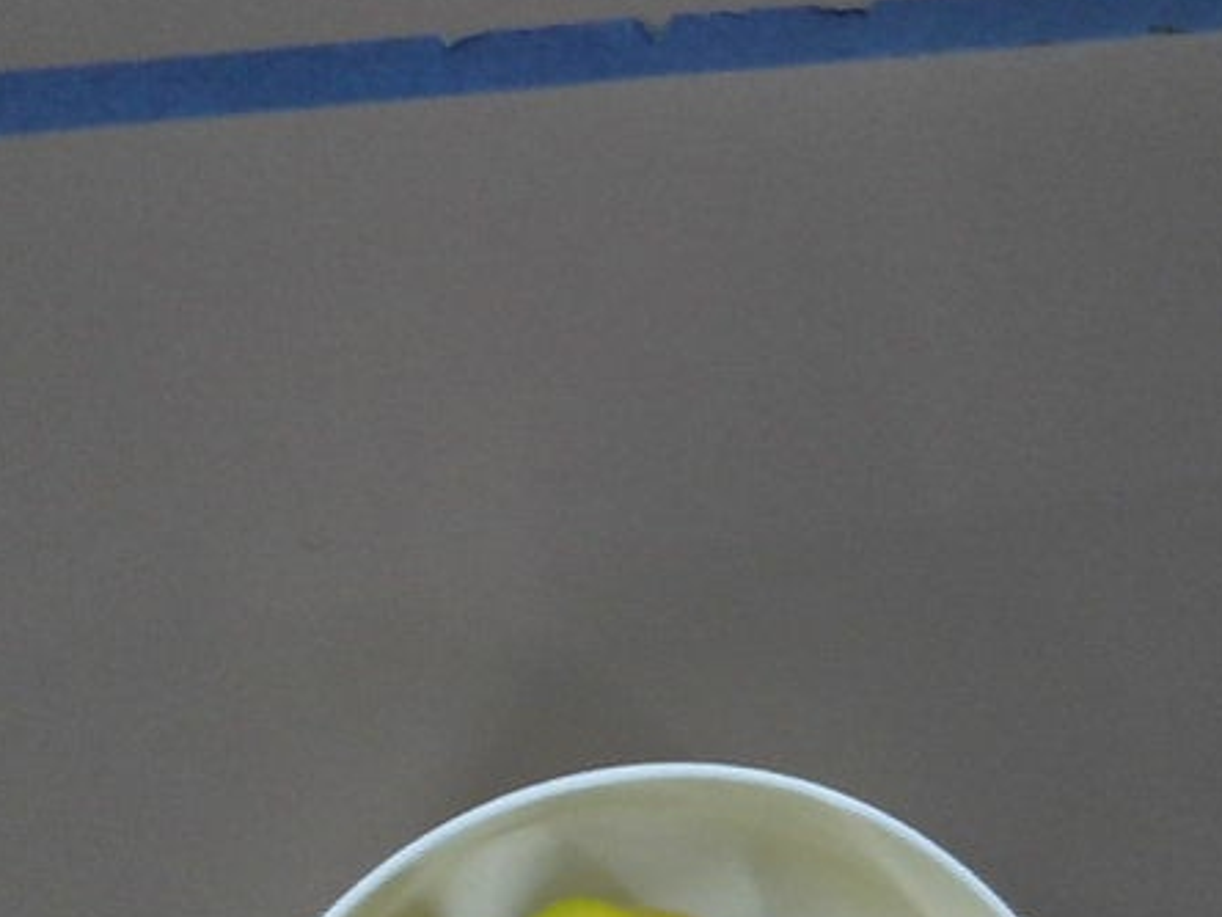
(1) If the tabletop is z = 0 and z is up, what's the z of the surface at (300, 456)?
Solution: 0.000 m
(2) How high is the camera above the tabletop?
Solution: 0.216 m
